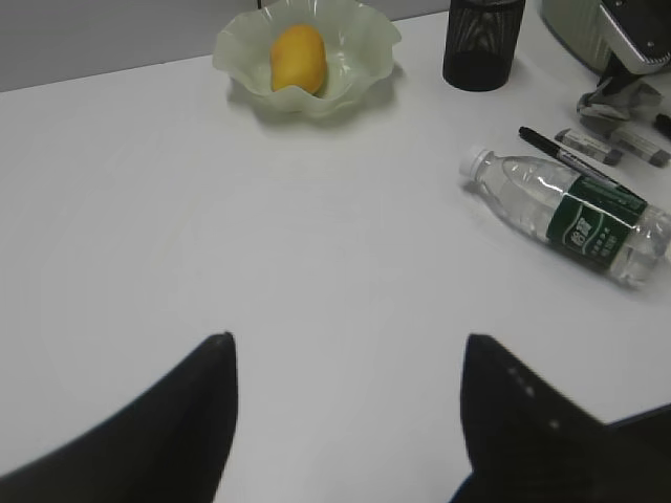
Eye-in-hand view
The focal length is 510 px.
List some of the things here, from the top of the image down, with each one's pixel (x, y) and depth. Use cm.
black cup: [481, 35]; 55.1 cm
white bowl: [360, 40]; 62.9 cm
black pen: [548, 147]; 51.9 cm
clear plastic bottle: [602, 223]; 39.6 cm

